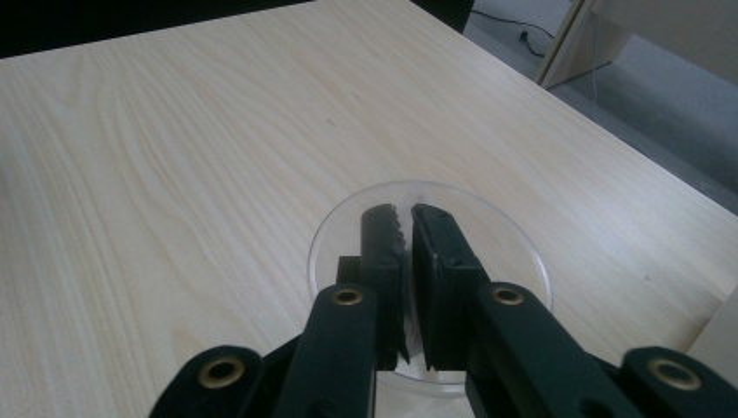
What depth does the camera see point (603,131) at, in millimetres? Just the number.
323
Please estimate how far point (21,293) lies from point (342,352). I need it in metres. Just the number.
0.211
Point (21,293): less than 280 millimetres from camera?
Yes
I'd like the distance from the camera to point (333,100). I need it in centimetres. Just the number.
30.6
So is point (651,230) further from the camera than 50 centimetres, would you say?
No
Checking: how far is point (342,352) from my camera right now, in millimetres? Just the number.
57
